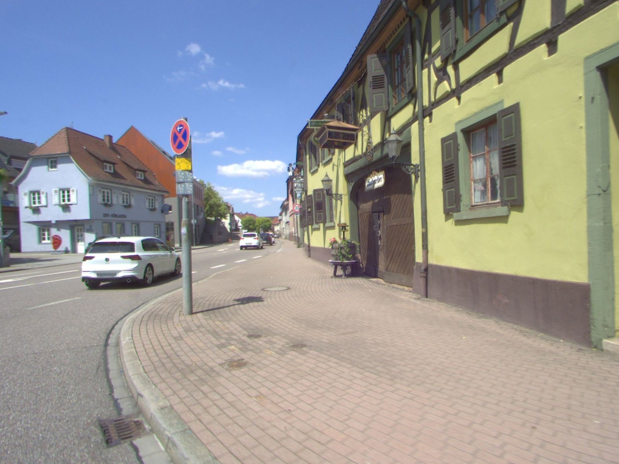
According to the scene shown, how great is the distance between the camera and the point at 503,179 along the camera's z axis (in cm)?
563

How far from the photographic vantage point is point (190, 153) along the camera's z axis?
722 centimetres

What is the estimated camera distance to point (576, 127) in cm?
447

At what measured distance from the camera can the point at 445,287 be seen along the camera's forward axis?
7314 millimetres

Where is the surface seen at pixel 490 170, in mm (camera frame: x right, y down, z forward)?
(2994, -977, 6257)

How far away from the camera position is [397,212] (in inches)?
400

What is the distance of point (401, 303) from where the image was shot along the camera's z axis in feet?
24.4

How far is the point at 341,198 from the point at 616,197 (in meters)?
9.59

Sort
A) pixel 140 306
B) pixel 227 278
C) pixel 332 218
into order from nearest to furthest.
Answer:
pixel 140 306 < pixel 227 278 < pixel 332 218

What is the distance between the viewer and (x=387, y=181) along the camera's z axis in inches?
420

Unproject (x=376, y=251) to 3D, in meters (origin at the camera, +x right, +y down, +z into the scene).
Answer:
(2.07, 0.57, 11.69)

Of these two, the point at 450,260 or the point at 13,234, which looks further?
the point at 13,234

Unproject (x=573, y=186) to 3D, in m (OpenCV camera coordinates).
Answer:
(3.21, -0.53, 4.55)

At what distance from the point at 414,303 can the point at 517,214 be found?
2.74m

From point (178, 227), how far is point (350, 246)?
4065 centimetres

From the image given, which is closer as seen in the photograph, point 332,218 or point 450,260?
point 450,260

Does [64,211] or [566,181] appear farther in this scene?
[64,211]

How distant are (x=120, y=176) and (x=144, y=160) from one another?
45.1 ft

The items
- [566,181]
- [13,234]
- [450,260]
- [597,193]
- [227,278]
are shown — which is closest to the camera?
[597,193]

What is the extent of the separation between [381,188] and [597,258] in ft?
22.9

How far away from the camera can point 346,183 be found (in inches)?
524

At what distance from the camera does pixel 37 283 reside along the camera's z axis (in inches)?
497

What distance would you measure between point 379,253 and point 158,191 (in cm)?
3336
